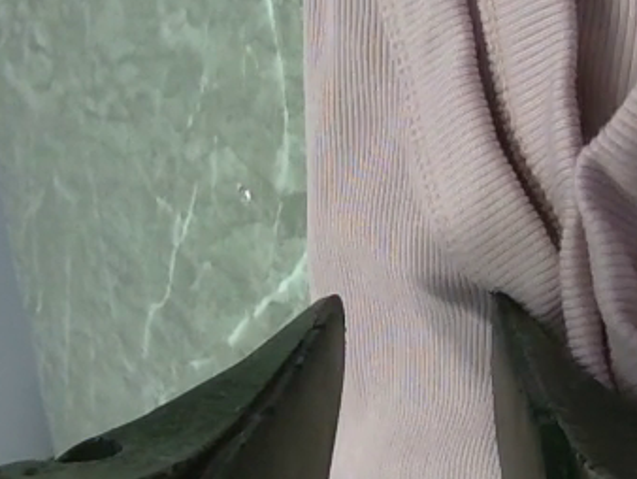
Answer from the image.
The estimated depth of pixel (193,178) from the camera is 26.1 centimeters.
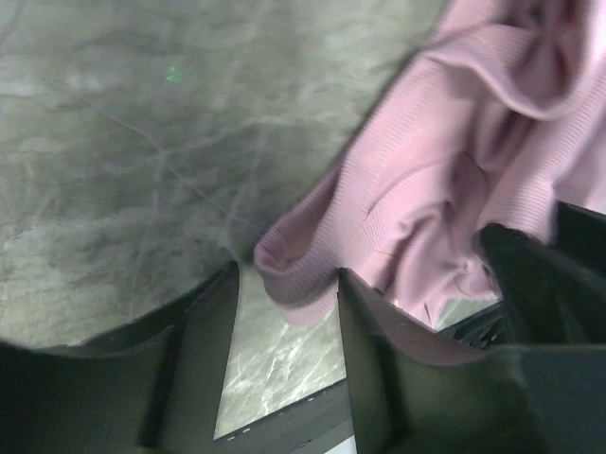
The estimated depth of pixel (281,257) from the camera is 15.2 centimeters.
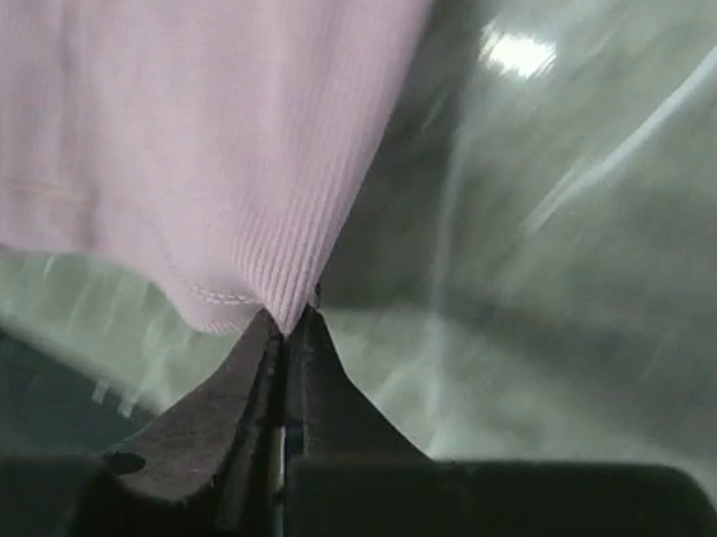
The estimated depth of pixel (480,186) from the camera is 14.8 centimeters.
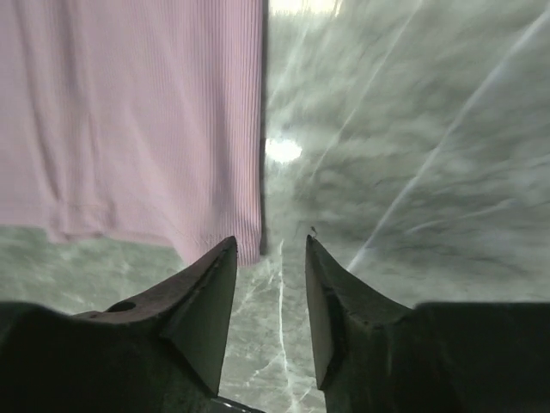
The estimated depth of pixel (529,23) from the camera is 12.1 centimeters.
